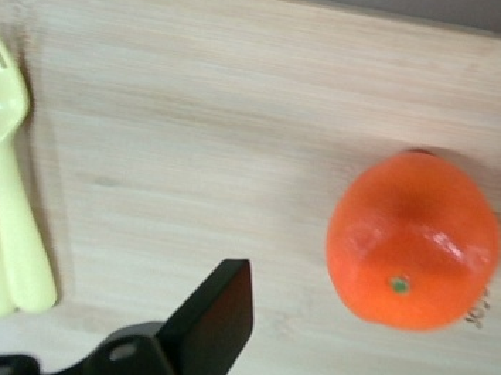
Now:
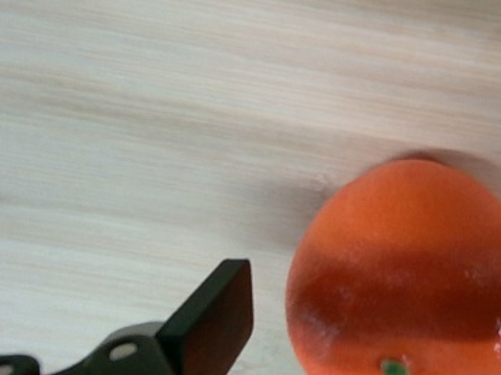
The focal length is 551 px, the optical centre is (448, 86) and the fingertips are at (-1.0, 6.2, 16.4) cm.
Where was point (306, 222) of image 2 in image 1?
[336, 200]
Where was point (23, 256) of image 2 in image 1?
[128, 227]
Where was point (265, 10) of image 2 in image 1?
[314, 49]
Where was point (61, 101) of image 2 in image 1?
[168, 111]
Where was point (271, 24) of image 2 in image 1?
[317, 59]
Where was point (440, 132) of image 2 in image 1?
[433, 134]
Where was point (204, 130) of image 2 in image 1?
[267, 133]
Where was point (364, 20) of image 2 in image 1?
[381, 56]
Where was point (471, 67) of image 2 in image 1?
[454, 89]
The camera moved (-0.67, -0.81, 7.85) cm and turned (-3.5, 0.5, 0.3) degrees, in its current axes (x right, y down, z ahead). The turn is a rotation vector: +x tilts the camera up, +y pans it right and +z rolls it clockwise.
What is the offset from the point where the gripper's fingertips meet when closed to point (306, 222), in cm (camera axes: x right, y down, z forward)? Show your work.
In image 1: (336, 200)
Lens distortion: small
Corrected for the turn = (336, 200) rotated by (3.5, -0.5, -0.3) degrees = (333, 166)
Disparity in y = 166 - 222 = -56 px
Pixels from centre = 166 - 86 = 80 px
Depth = (focal length * move down - pixels from centre * move ahead) / disparity = (551 * (-0.81) - 80 * 7.85) / (-56) = (-446.31 - 628) / (-56) = -1074.31 / (-56) = 19.2 cm
Right of the camera = (x - centre x) * depth / focal length = (306 - 448) * 19.2 / 551 = -4.9 cm
Down from the camera = (y - centre y) * depth / focal length = (222 - 86) * 19.2 / 551 = 4.7 cm
Offset = (right, down, depth) - fingertips = (-4.9, 4.7, 19.2) - (-1.0, 6.2, 16.4) = (-3.9, -1.5, 2.8) cm
Between the fingers? no
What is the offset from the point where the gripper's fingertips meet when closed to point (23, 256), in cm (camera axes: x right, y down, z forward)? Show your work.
In image 1: (128, 227)
Lens distortion: small
Corrected for the turn = (128, 227) rotated by (3.5, -0.5, -0.3) degrees = (127, 194)
Disparity in x = 127 - 23 = 104 px
Pixels from centre = 127 - 448 = -321 px
Depth = (focal length * move right - pixels from centre * move ahead) / disparity = (551 * (-0.67) - (-321) * 7.85) / 104 = (-369.17 - (-2519.85)) / 104 = 2150.68 / 104 = 20.7 cm
Right of the camera ~ -16.2 cm
Down from the camera ~ 6.5 cm
Offset = (right, down, depth) - fingertips = (-16.2, 6.5, 20.7) - (-1.0, 6.2, 16.4) = (-15.2, 0.3, 4.3) cm
Between the fingers? no
